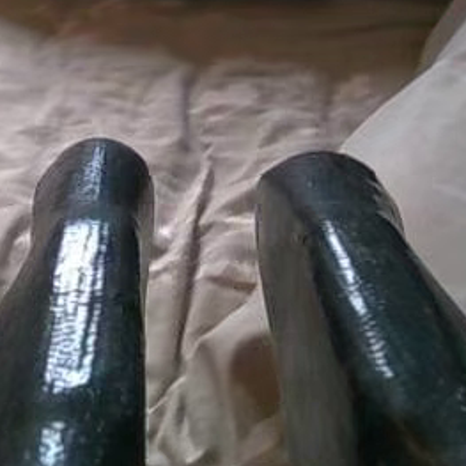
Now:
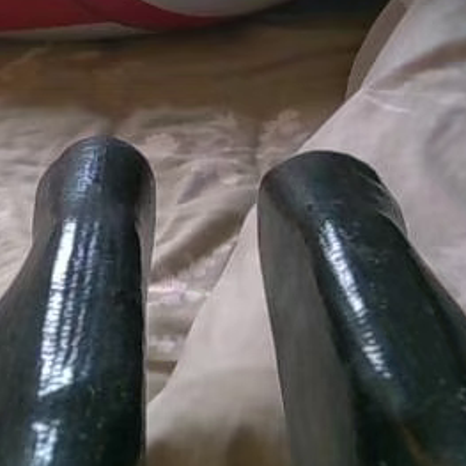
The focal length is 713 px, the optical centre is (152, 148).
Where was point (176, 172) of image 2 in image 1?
[256, 120]
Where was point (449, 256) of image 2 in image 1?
out of view
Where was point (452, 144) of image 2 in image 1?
out of view
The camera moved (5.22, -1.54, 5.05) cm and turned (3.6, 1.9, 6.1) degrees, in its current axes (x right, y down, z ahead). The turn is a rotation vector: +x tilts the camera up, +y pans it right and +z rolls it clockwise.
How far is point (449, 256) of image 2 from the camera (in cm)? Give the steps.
Match in image 1: out of view, so can't triangulate
Estimated depth ≈ 36.6 cm
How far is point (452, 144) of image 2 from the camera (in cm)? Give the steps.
Match in image 1: out of view, so can't triangulate
Estimated depth ≈ 44.8 cm
